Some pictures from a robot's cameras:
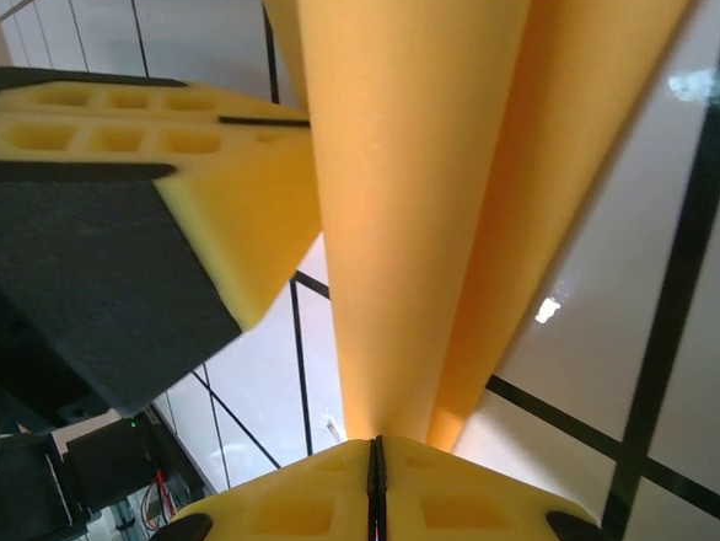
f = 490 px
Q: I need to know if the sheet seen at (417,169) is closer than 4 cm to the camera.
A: Nope.
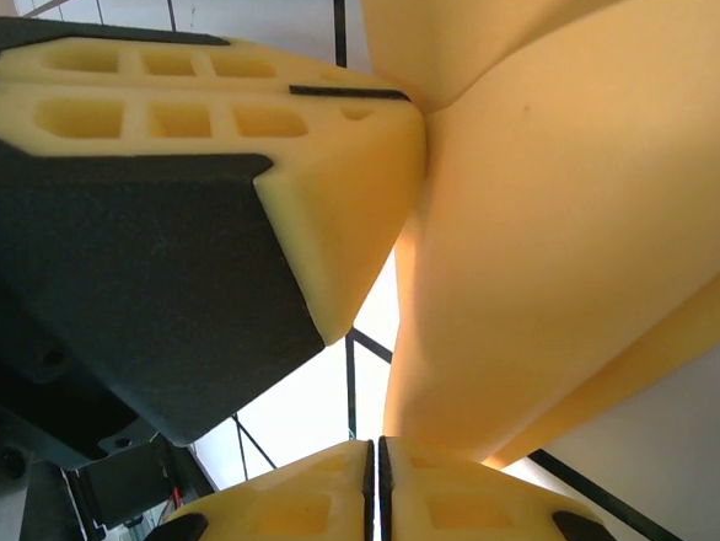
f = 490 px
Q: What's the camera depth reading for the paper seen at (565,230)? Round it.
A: About 7 cm.
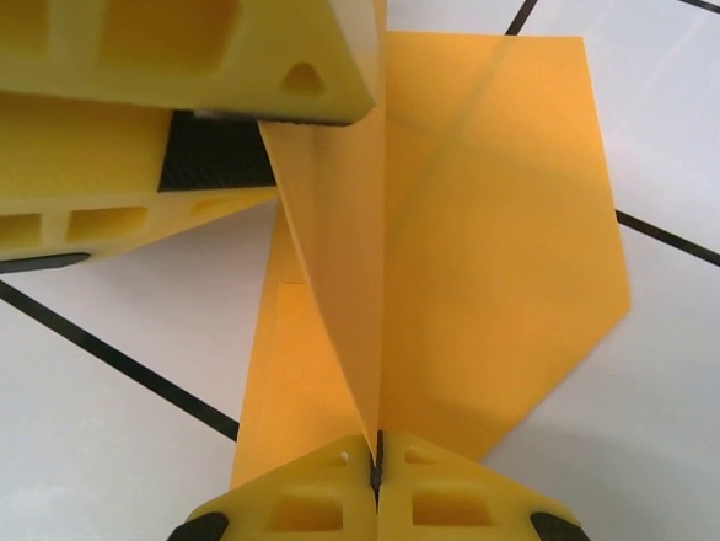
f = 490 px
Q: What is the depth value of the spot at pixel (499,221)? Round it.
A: About 14 cm.
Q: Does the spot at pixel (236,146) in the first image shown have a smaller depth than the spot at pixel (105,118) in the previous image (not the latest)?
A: Nope.
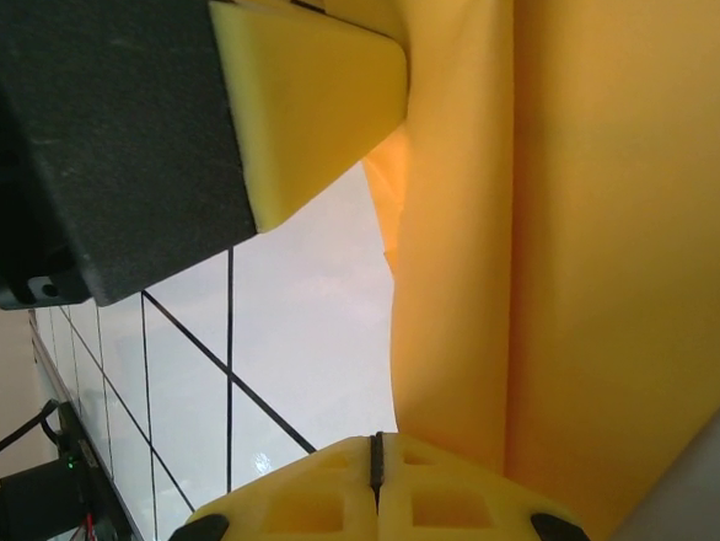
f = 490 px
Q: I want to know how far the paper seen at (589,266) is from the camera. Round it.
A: About 8 cm.
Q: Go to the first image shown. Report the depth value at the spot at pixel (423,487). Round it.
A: About 7 cm.
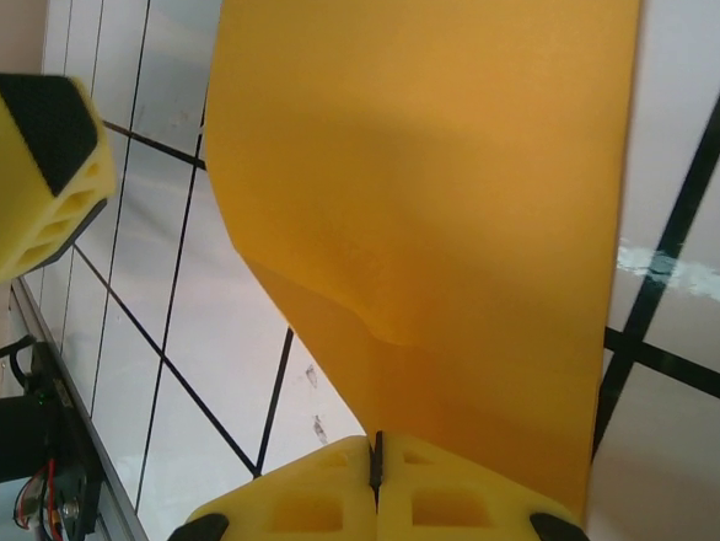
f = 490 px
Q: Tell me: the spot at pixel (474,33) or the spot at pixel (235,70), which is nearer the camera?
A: The spot at pixel (474,33).
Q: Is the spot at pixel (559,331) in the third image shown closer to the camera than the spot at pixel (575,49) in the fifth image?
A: Nope.
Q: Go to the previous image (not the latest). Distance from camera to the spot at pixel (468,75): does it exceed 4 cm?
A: Yep.
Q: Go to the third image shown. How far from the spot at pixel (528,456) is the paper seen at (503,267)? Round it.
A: About 5 cm.
